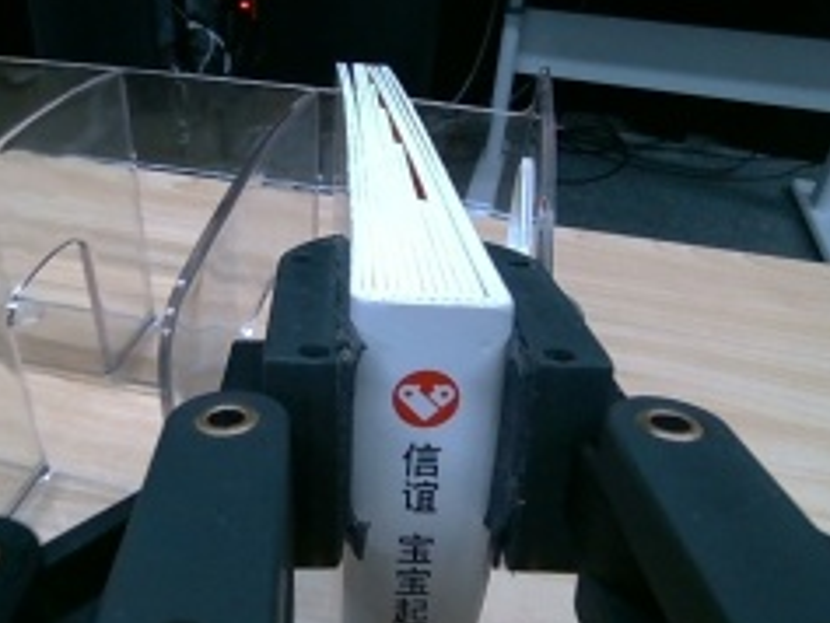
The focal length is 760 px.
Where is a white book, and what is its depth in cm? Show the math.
Location: (429, 292)
Edge pixels: (358, 383), (499, 383)
Span in pixels = 499 − 358 = 141 px
Real span ≈ 1.5 cm
Distance = focal length × real span / span in pixels = 760 × 1.5 / 141 = 8.1 cm
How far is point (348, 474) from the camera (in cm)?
8.6
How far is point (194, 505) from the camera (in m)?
0.061
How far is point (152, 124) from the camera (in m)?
0.298
